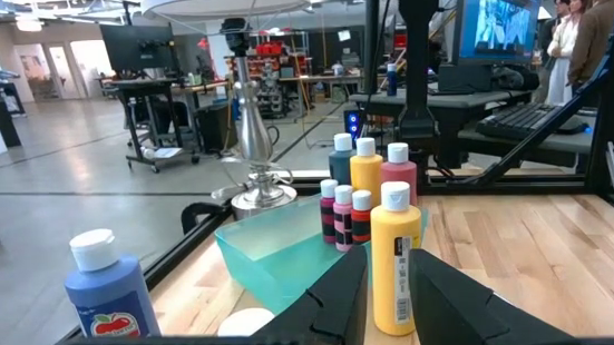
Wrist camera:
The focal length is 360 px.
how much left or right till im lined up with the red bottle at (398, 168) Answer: 5cm right
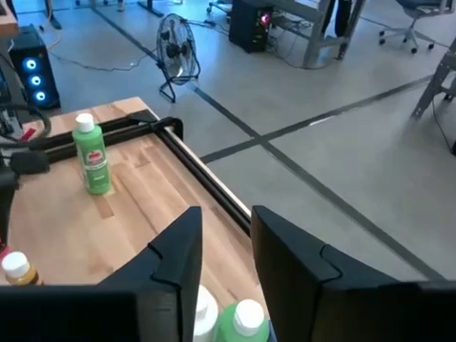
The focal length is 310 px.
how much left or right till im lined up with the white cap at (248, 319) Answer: 3cm right
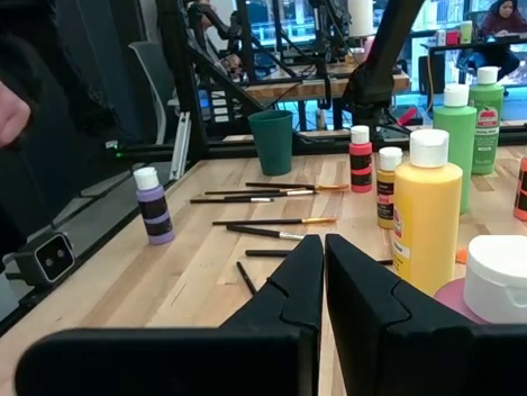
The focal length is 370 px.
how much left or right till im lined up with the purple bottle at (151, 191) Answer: 19cm left
